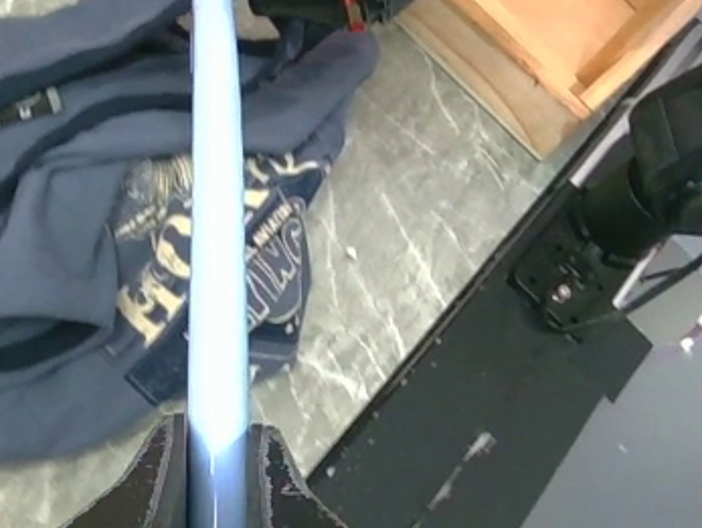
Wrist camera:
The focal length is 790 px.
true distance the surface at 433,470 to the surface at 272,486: 39.9 centimeters
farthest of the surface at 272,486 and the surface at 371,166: The surface at 371,166
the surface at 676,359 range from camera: 60.2 centimeters
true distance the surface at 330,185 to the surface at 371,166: 3.7 centimeters
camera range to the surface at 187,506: 9.6 centimeters
